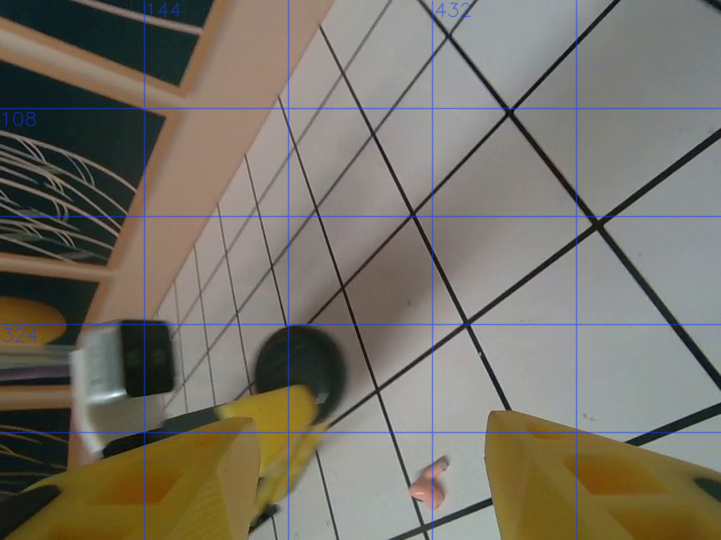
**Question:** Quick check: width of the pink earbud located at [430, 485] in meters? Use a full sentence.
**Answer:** The real-world width of the pink earbud located at [430, 485] is close to 0.018 m.

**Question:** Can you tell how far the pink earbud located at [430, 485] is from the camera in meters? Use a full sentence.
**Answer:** The distance between the lens and the pink earbud located at [430, 485] is 0.289 m.

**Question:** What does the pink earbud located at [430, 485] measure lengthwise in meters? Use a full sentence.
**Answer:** The length of the pink earbud located at [430, 485] is about 0.032 m.

